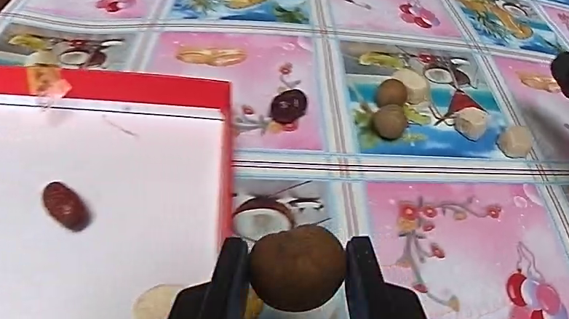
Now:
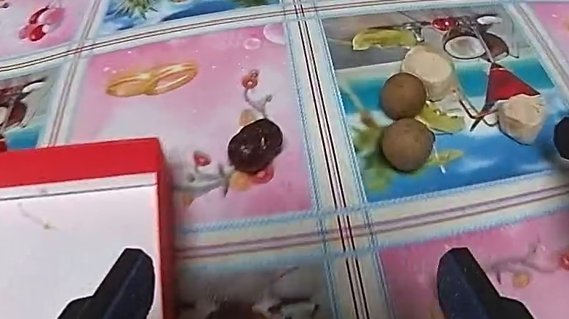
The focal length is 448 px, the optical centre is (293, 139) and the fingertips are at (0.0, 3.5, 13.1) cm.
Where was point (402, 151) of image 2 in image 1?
[388, 124]
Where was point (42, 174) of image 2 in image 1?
[136, 93]
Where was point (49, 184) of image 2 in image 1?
[137, 103]
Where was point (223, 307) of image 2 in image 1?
[257, 197]
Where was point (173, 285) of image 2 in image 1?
[228, 179]
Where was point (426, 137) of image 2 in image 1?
[404, 121]
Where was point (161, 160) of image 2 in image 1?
[228, 101]
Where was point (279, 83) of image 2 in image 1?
[305, 75]
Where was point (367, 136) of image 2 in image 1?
[364, 116]
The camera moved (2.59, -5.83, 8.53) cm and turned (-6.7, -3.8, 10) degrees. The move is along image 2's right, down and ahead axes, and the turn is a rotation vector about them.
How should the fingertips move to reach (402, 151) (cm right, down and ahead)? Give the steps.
In image 1: (388, 124)
Lens distortion: small
Without the rotation = (388, 124) rotated by (6.7, 3.8, -10) degrees = (412, 51)
Disparity in y = 51 − 151 = -100 px
Pixels from centre = 51 − 139 = -88 px
Depth = (focal length × move down − pixels from centre × move ahead) / disparity = (448 × (-5.83) − (-88) × 8.53) / (-100) = (-2611.84 − (-750.64)) / (-100) = -1861.2 / (-100) = 18.6 cm
Right of the camera = (x − centre x) × depth / focal length = (402 − 293) × 18.6 / 448 = 4.5 cm
Down from the camera = (y − centre y) × depth / focal length = (151 − 139) × 18.6 / 448 = 0.5 cm
Offset = (right, down, depth) − fingertips = (4.5, 0.5, 18.6) − (0.0, 3.5, 13.1) = (4.5, -3.0, 5.5) cm
Would the fingertips close on that exact spot? no
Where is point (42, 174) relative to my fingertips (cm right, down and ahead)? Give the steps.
In image 1: (136, 93)
Lens distortion: too large to triangulate
Depth ≈ 17.9 cm
Right of the camera ≈ -11.3 cm
Down from the camera ≈ 1.6 cm
Offset = (right, down, depth) − fingertips = (-11.3, 1.6, 17.9) − (0.0, 3.5, 13.1) = (-11.3, -1.9, 4.8) cm
Would the fingertips close on that exact spot? no
